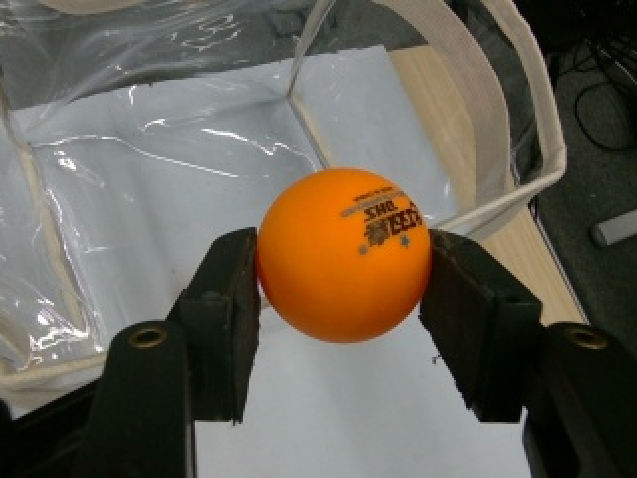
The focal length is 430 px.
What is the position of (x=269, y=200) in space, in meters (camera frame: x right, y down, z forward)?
(-0.043, -0.034, 0.380)

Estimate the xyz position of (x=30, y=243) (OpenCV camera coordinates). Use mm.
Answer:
(-216, 4, 317)

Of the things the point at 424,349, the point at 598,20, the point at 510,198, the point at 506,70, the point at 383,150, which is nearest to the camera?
the point at 510,198

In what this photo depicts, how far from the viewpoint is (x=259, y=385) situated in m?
0.334

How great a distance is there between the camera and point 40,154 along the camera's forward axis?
0.336m

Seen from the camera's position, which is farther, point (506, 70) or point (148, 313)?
point (148, 313)

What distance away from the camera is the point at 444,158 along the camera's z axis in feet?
1.471

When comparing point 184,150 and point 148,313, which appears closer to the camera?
point 148,313

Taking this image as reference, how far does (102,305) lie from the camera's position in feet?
1.049

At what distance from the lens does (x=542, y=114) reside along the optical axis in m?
0.214

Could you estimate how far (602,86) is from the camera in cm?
150.0

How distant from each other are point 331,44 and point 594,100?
1.398 m

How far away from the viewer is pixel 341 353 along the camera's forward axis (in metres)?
0.358

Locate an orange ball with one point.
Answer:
[343,255]

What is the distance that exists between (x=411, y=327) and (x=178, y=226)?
0.217m

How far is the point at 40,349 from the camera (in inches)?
11.84

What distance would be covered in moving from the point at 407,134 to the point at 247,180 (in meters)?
0.172

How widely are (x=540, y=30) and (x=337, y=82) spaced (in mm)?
1216
